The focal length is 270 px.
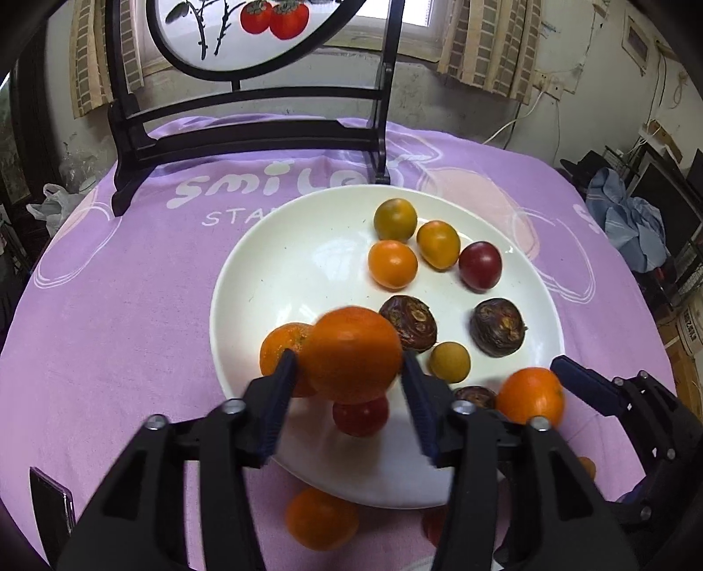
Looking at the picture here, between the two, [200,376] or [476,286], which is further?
[476,286]

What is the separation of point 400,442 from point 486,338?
91mm

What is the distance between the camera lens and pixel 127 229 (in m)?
0.232

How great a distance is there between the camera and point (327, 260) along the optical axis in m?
0.217

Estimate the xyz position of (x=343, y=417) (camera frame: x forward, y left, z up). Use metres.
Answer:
(0.126, 0.002, -0.065)

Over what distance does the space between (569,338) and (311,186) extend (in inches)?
12.32

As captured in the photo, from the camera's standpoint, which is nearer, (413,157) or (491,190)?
(491,190)

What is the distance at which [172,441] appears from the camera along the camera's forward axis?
0.060 m

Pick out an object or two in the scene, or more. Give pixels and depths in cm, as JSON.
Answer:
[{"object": "white plate", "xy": [308, 259], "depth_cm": 21.5}, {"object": "round painted screen", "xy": [246, 132], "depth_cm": 27.8}, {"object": "red tomato", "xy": [360, 415], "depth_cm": 12.5}]

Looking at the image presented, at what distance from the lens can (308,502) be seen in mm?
101

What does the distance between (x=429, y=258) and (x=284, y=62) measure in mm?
244

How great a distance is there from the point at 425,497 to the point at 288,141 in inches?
14.08

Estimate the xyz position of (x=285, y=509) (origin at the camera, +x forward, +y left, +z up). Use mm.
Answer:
(113, 36, -126)

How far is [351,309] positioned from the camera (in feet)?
0.367

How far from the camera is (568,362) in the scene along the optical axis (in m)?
0.115

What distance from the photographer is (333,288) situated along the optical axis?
0.203 meters

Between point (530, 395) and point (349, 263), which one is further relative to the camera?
point (349, 263)

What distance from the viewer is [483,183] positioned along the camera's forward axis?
312 mm
